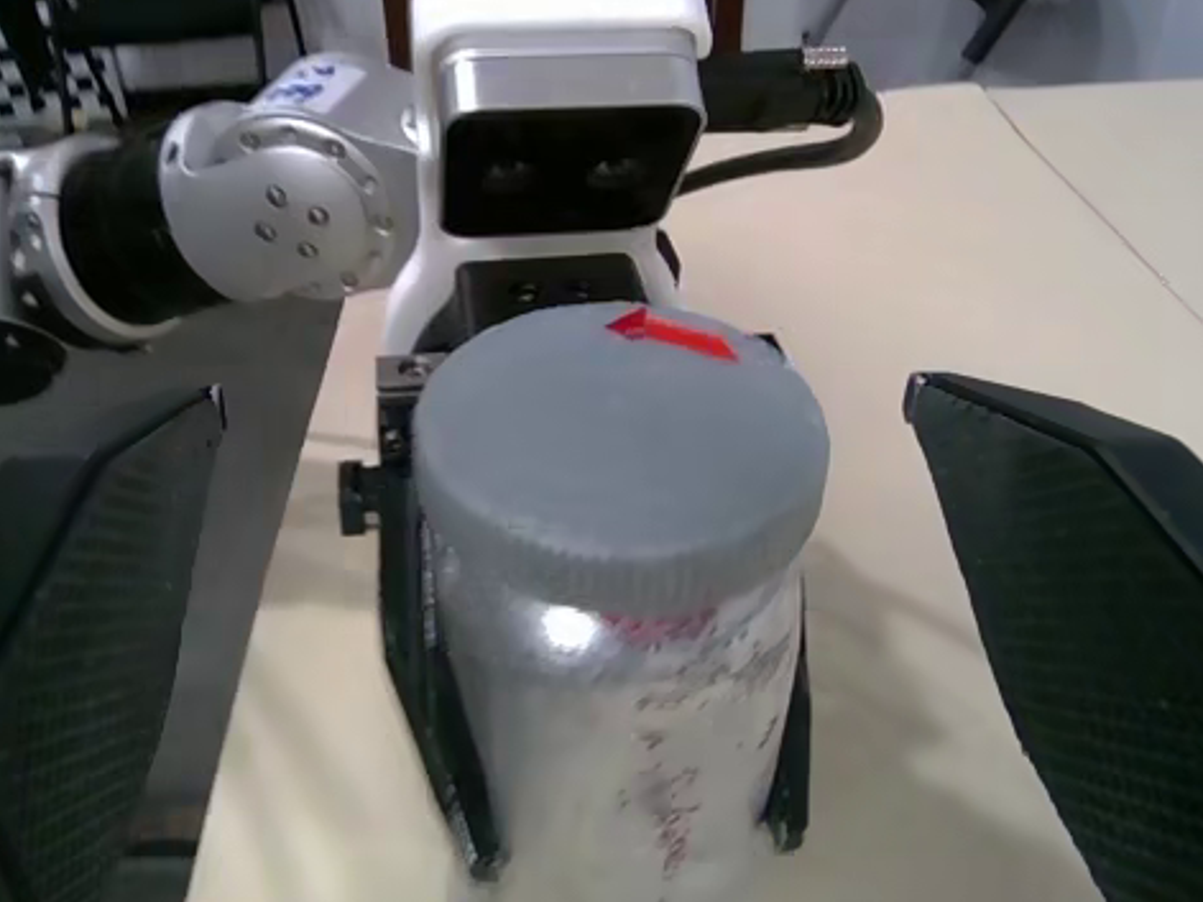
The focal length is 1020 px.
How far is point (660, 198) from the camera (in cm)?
18.1
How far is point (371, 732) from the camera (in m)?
0.306
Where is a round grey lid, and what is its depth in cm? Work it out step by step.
Pixel: (619, 458)
Edge pixels: (416, 437), (822, 480)
Span in the image = sqrt((822 - 416)^2 + (480 - 437)^2) = 408 px
True span: about 4.6 cm
Depth = focal length * true span / span in the image = 1020 * 4.6 / 408 = 11.5 cm
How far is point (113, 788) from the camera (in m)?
0.073
